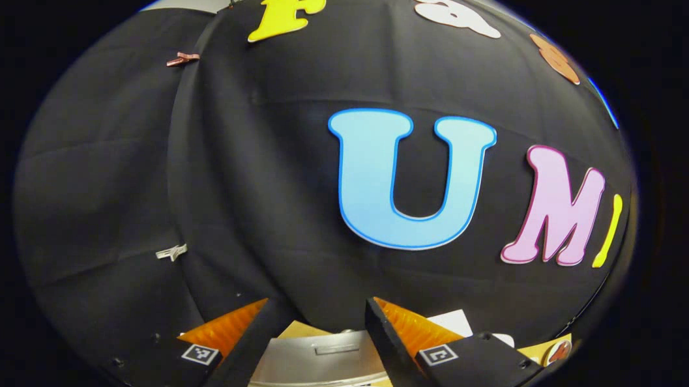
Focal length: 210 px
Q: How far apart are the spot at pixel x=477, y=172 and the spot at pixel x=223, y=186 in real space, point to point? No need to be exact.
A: About 578 millimeters, straight-line.
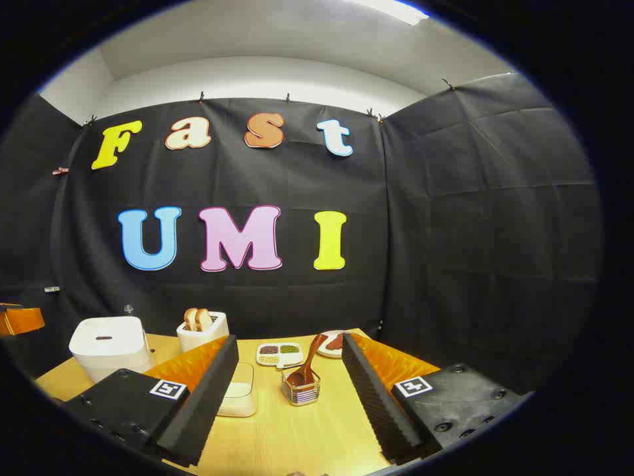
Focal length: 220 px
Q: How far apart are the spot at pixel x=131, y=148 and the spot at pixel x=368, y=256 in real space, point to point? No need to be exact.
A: About 1376 millimeters, straight-line.
